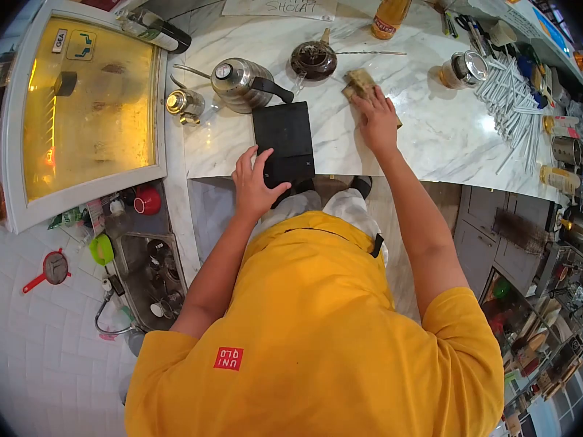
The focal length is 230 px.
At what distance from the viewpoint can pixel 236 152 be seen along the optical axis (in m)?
0.544

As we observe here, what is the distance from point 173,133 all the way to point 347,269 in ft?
1.885

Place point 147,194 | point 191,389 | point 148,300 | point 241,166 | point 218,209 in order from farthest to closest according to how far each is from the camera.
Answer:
point 148,300
point 218,209
point 147,194
point 241,166
point 191,389

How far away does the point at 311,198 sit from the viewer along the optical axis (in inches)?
46.94

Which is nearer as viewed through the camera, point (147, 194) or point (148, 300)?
point (147, 194)

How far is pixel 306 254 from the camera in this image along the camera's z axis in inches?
13.18

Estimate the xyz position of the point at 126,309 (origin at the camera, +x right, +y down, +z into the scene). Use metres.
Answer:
(-0.846, 0.460, 0.849)

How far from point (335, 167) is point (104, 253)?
92.2cm

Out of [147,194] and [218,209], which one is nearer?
[147,194]

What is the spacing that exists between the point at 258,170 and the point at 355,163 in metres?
0.230

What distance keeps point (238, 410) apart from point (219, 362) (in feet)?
0.190

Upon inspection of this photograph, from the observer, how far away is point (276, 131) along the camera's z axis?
0.488m

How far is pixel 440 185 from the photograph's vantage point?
1.243 meters

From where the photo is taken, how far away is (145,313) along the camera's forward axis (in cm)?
90.0

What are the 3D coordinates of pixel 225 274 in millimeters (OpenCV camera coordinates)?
(-133, 112, 427)

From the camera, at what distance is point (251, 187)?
0.467 m

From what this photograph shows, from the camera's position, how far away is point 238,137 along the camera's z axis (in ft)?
1.738

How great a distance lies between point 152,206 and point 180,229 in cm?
11.7

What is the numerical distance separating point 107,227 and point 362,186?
1.331 meters

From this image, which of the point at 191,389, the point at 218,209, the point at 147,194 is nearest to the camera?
the point at 191,389

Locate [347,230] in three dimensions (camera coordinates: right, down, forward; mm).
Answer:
(125, 28, 494)

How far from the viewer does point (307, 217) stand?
52.1 centimetres
